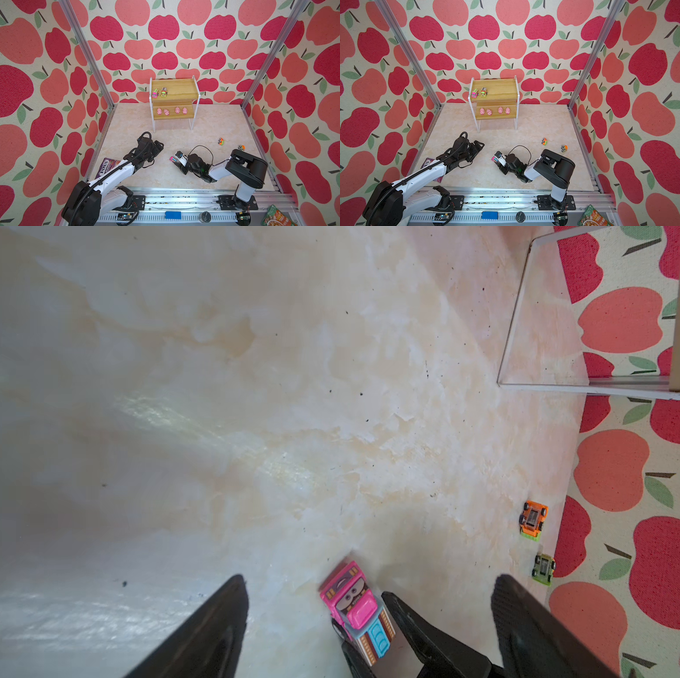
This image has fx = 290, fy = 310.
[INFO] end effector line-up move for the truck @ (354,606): left: 1.2 centimetres, down: 9.6 centimetres
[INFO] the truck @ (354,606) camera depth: 18.7 centimetres
